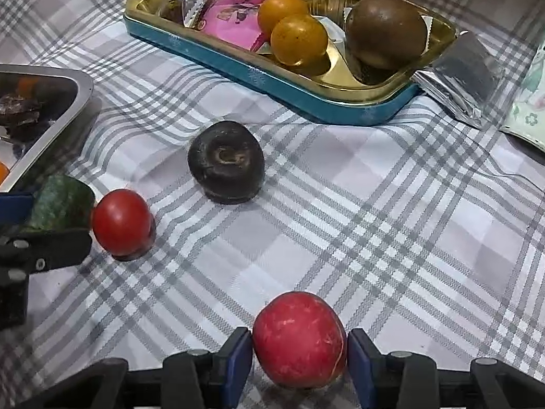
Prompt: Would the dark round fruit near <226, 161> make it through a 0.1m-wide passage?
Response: yep

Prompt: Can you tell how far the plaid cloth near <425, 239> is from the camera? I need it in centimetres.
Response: I'd estimate 21.6cm.

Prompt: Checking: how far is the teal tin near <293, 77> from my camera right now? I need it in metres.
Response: It's 0.246m away.

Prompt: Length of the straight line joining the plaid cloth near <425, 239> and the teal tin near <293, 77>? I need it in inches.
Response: Around 5.4in, point to point.

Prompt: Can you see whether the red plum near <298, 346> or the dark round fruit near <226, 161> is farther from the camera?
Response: That would be the dark round fruit.

